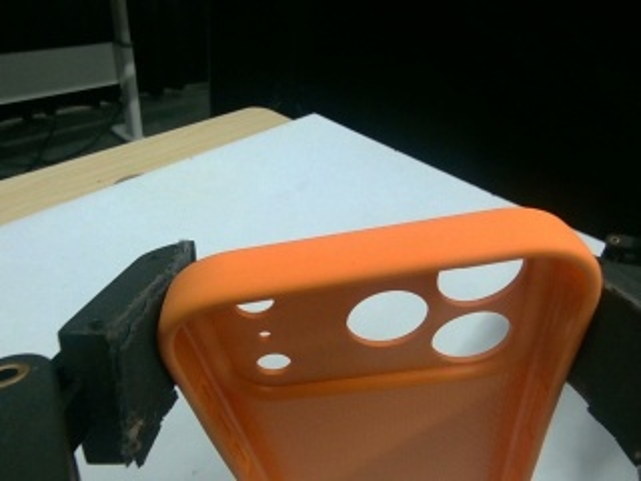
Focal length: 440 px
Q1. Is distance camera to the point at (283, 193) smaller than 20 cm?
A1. no

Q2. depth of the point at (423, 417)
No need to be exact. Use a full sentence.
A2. The distance between the lens and the point at (423, 417) is 10 cm.

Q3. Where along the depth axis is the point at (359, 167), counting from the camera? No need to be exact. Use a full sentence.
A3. The distance from the camera to the point at (359, 167) is 47 cm.

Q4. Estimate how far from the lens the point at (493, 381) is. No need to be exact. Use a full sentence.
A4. The picture puts the point at (493, 381) at a depth of 9 cm.

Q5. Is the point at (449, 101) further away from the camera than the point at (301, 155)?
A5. yes

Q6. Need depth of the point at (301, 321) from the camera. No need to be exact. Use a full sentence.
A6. Looking through the camera, the point at (301, 321) is about 8 cm away.

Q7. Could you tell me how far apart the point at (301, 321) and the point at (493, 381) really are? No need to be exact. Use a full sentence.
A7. Going straight from the point at (301, 321) to the point at (493, 381) covers 4 cm.

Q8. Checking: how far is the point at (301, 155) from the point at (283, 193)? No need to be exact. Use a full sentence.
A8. In the real scene, the point at (301, 155) and the point at (283, 193) are separated by 8 cm, point to point.

